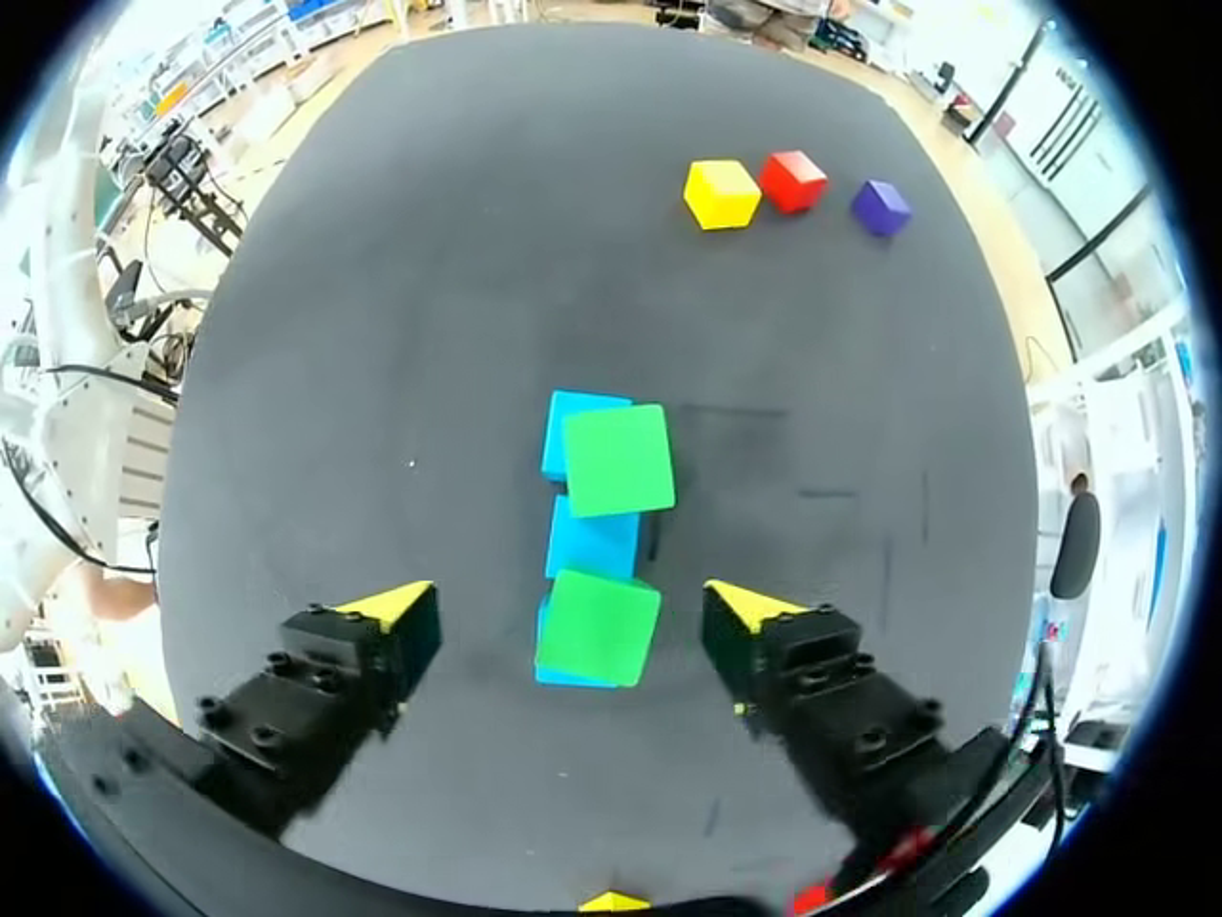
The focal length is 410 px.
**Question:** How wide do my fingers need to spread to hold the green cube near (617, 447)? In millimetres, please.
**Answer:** It measures about 28 millimeters.

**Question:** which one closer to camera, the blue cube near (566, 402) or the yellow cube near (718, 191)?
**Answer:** the blue cube

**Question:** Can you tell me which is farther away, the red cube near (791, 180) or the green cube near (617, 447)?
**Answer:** The farther one is the red cube.

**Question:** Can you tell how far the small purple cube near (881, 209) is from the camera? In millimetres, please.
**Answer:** 183 millimeters or so.

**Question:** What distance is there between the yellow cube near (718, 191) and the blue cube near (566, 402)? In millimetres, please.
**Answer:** ~140 millimeters

